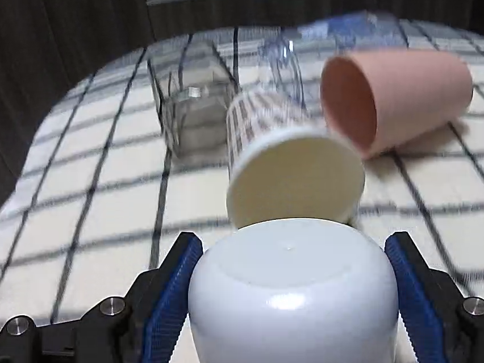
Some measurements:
<question>Suppose I rotate this shot 90° counterclockwise to make it portrait. Will the pink cup at x=383, y=98 sit higher or lower in the frame than the white cup at x=292, y=303?</question>
<answer>higher</answer>
<question>Reading this image like a line of English text, which would you reach first, the houndstooth paper cup at x=289, y=167 or the pink cup at x=383, y=98?</question>
<answer>the houndstooth paper cup</answer>
